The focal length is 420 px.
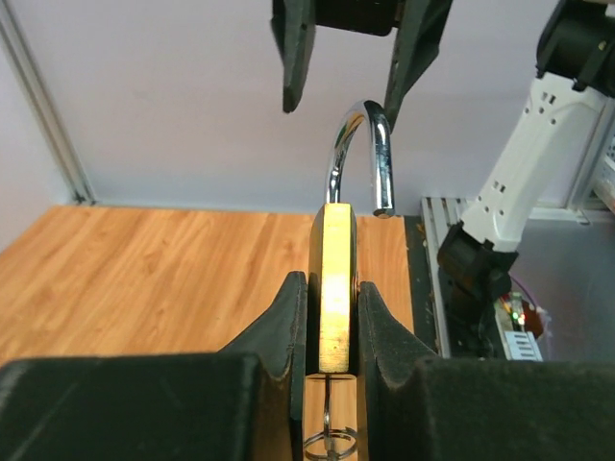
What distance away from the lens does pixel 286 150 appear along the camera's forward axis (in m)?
0.809

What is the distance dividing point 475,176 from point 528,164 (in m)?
0.362

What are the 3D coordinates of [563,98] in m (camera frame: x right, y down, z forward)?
(0.259, -0.134, 0.398)

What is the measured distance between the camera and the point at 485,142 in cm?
73.8

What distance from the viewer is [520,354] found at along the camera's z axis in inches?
20.55

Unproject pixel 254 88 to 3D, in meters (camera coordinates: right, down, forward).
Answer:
(-0.093, -0.251, 0.746)

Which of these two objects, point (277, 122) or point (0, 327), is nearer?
point (0, 327)

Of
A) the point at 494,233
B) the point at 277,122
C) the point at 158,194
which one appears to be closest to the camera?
the point at 494,233

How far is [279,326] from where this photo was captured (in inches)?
3.73

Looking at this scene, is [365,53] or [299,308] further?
[365,53]

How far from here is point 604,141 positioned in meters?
0.684

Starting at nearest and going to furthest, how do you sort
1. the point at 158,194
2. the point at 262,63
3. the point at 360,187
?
the point at 262,63
the point at 360,187
the point at 158,194

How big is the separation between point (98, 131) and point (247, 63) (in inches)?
13.51

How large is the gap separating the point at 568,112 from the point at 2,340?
761 millimetres

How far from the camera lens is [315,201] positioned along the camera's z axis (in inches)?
34.27

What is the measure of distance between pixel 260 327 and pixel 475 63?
69.8 centimetres

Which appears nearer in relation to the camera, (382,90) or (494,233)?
(494,233)

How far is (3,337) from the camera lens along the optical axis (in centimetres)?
60.3

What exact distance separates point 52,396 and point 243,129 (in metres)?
0.792

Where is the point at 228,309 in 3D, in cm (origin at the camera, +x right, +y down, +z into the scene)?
(-11.5, 11.7, 62.0)

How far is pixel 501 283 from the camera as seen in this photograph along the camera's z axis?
483 millimetres

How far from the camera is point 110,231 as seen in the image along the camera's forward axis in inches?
31.13

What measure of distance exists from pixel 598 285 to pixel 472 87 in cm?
37.9
